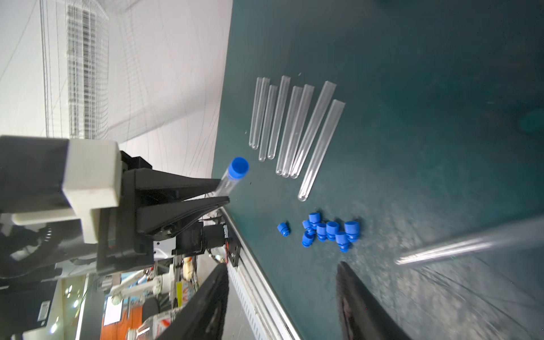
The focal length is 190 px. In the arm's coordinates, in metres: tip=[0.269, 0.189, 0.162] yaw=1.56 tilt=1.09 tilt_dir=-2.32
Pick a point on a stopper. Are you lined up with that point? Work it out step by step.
Stopper: at (238, 167)
Spot straight below the gripper: (413, 240)
Error right in the image ≈ -0.057 m
Error up in the image ≈ 0.058 m
Image right, in the arm's axes = (cos(yaw), sin(yaw)) = (cos(1.56), sin(1.56)) = (0.011, 1.000)
Image up, in the arm's axes = (-sin(yaw), cos(yaw)) = (-1.000, 0.011)
Move = error right × image right + error up × image up = -0.057 × (0.011, 1.000) + 0.058 × (-1.000, 0.011) = (-0.059, -0.056) m
Target = tip + move = (0.269, 0.189) + (-0.059, -0.056) = (0.210, 0.133) m
Length of the move = √((-0.059)² + (-0.056)²) = 0.081 m
Lined up (within 0.02 m)? 0.081 ≥ 0.02, so no
